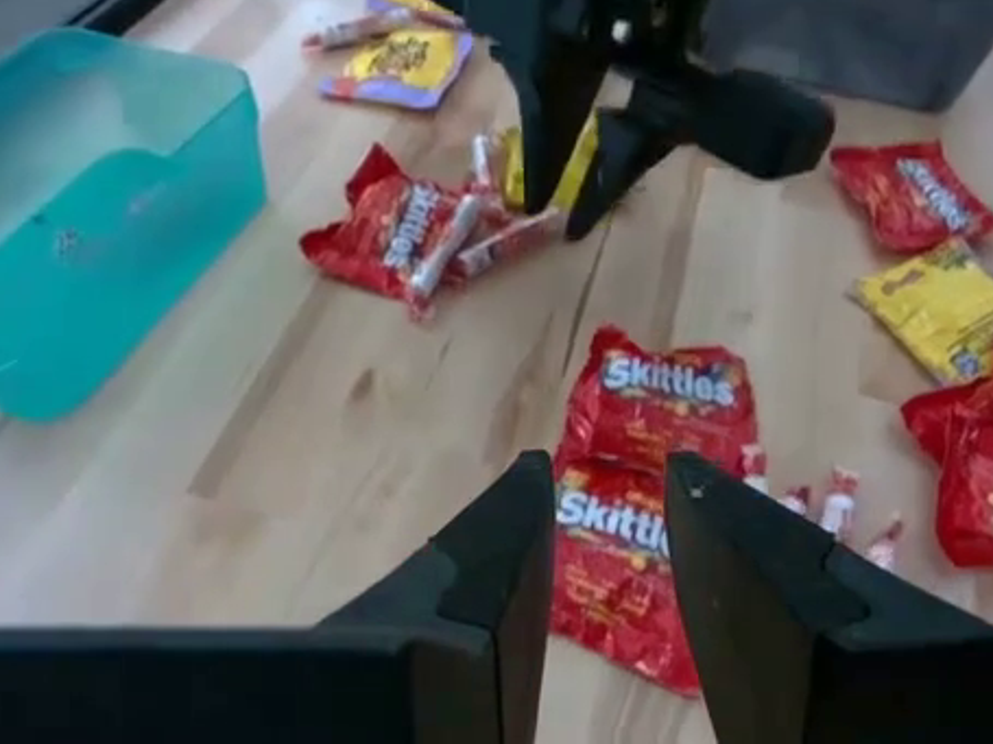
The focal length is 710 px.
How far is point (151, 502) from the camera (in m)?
0.277
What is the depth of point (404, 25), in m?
0.482
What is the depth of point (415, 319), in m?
0.336
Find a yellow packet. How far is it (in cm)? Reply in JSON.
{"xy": [937, 297], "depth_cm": 33.3}
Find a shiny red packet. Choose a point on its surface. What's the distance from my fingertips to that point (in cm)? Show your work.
Where the fingertips would meet: at (613, 481), depth ≈ 11.0 cm
Shiny red packet: at (660, 404), depth ≈ 29.6 cm
Forward = object depth − fingertip depth = 29.6 − 11.0 = 18.6 cm
Right of the fingertips ≈ 3.7 cm
Down from the fingertips ≈ 0.1 cm
Straight-line distance = √(forward² + right² + down²) = √(18.6² + 3.7² + 0.1²) = 19.0 cm
